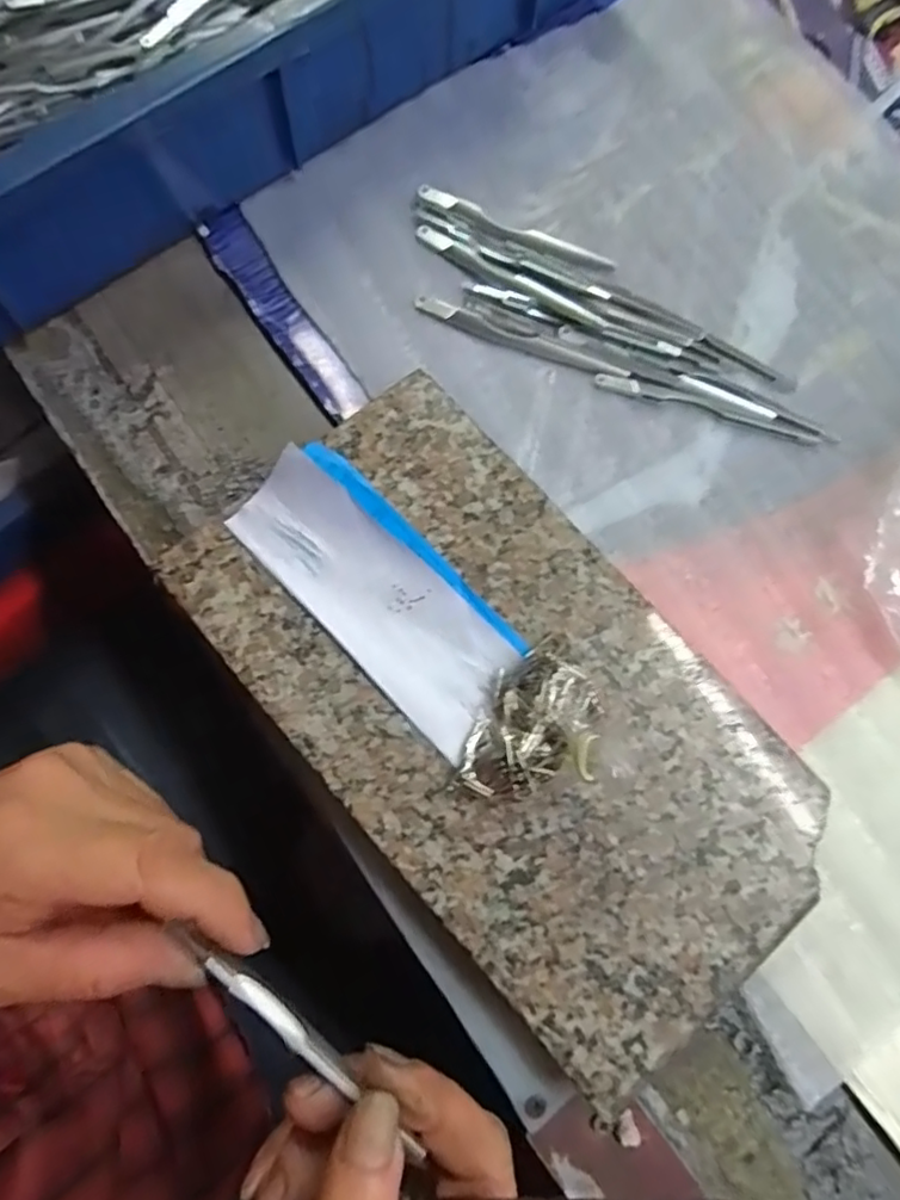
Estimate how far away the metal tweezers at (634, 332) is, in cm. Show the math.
Edges: (419, 189), (831, 441)
Physical size parallel to the image plane ≈ 22.4 cm
Apparent size = √((831 − 419)² + (441 − 189)²) = 483 px
Focal length ≈ 670 px
Distance from the camera = focal length × physical size ÷ apparent size = 670 × 22.4 ÷ 483 = 31.1 cm
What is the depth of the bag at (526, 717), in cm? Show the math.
Edges: (527, 653), (526, 795)
Physical size parallel to the image plane ≈ 4.9 cm
Apparent size = √((527 − 526)² + (795 − 653)²) = 142 px
Distance from the camera = focal length × physical size ÷ apparent size = 670 × 4.9 ÷ 142 = 23.1 cm
